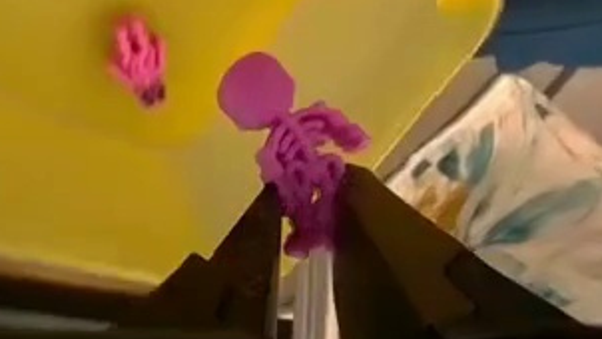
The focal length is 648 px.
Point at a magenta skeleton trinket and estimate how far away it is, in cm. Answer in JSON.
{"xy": [291, 130], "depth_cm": 9.9}
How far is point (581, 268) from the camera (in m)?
1.715
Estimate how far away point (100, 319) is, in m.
0.267
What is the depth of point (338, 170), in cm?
9.9
